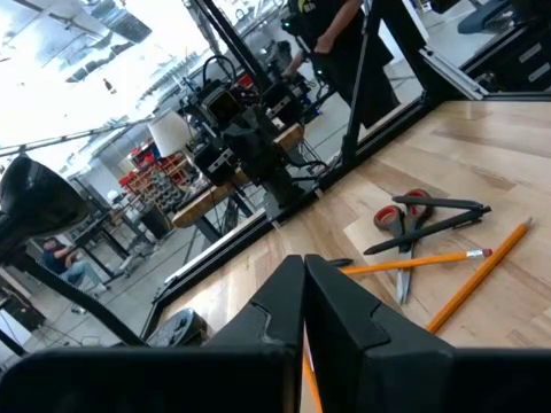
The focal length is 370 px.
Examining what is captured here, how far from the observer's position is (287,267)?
0.309 feet

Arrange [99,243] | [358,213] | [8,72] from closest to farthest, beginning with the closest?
[358,213] < [8,72] < [99,243]

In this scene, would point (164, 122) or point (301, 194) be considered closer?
point (301, 194)

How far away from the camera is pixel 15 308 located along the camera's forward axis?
163.89 inches

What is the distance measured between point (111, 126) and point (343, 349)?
5322mm

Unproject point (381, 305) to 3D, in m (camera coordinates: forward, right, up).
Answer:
(0.073, 0.021, -0.020)

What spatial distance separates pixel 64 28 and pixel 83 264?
2963mm

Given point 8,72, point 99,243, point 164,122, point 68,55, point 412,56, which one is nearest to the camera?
point 412,56

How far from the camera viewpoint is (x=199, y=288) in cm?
76.2

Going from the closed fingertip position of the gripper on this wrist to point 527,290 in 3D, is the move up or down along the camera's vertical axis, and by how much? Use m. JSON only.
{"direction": "down", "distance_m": 0.046}

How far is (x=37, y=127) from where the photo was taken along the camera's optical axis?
4.58 metres

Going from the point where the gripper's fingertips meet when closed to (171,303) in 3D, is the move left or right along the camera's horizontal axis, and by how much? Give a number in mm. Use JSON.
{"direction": "left", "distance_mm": 233}

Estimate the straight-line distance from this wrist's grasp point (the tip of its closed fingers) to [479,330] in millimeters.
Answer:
243

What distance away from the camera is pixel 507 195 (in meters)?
0.39

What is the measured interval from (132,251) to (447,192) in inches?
215.63

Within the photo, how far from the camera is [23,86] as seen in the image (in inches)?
171.07

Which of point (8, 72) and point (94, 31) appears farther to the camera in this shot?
point (94, 31)

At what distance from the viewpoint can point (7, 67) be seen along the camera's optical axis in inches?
160.55

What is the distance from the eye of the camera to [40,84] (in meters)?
4.44

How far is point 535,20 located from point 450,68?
0.21 metres

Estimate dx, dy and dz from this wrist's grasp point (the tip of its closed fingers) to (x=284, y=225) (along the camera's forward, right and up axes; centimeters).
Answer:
(63.8, 0.7, -1.8)

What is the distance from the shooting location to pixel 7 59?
4.02 m

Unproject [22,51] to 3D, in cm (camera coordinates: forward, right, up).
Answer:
(409.2, -280.7, 172.4)

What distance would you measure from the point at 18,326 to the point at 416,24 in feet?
16.32

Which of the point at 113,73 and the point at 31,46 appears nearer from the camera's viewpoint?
the point at 31,46

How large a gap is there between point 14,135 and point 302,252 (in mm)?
5140

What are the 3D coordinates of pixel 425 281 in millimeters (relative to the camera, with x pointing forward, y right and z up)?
(365, 148, -74)
